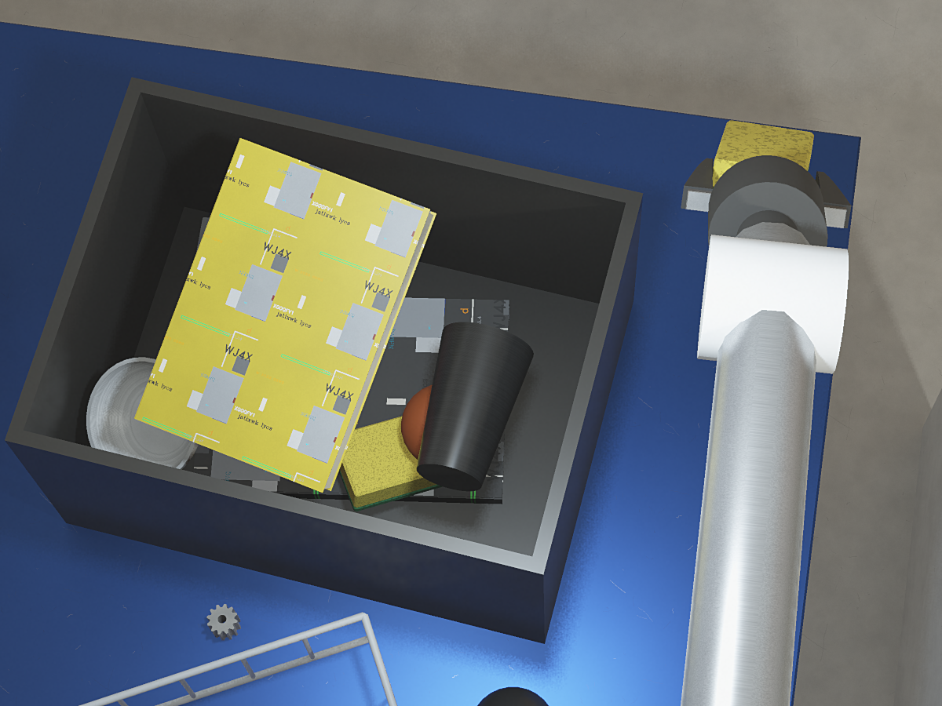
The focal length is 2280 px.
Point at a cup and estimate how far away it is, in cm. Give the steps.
Location: (470, 402)
Edge pixels: (433, 482), (494, 327)
Size in pixels = sqrt((494 - 433)**2 + (482 - 327)**2) = 167 px
True size ~ 12.4 cm
Distance = focal length * true size / size in pixels = 2280 * 12.4 / 167 = 169.3 cm
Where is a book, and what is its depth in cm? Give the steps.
Location: (285, 315)
Edge pixels: (231, 456), (338, 175)
Size in pixels = sqrt((338 - 231)**2 + (456 - 175)**2) = 301 px
True size ~ 21.9 cm
Distance = focal length * true size / size in pixels = 2280 * 21.9 / 301 = 165.9 cm
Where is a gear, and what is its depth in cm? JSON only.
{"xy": [219, 620], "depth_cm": 180.1}
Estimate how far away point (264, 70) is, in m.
1.98
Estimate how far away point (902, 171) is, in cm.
274.7
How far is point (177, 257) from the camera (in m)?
1.92
